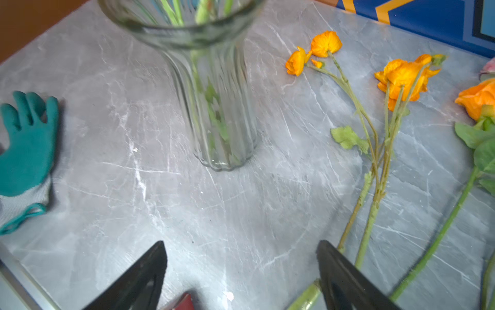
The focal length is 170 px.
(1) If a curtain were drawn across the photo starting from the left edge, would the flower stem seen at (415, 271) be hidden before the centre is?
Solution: No.
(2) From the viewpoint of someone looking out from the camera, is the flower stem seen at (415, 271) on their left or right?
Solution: Right.
